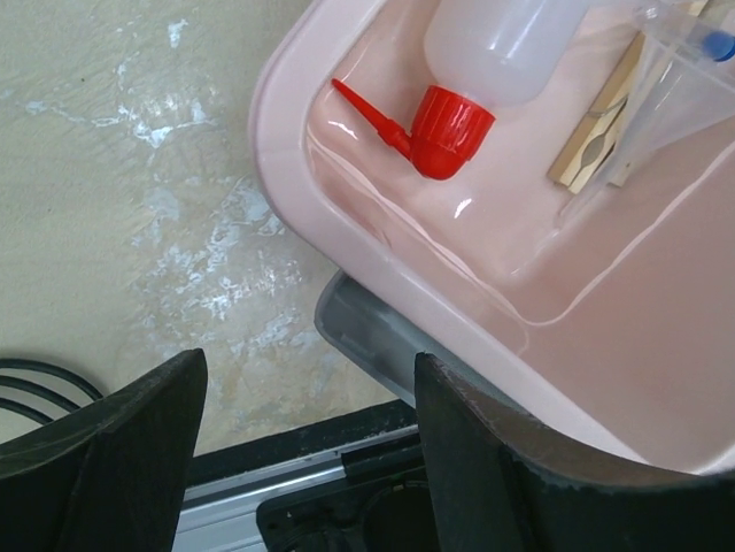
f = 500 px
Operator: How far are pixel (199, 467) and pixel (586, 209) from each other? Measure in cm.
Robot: 29.4 cm
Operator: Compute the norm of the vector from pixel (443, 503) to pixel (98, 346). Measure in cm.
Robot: 23.7 cm
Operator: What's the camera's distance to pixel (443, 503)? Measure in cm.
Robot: 11.0 cm
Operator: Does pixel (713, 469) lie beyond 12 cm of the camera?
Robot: yes
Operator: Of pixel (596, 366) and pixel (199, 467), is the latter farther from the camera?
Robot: yes
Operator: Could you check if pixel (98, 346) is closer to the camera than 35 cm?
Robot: yes
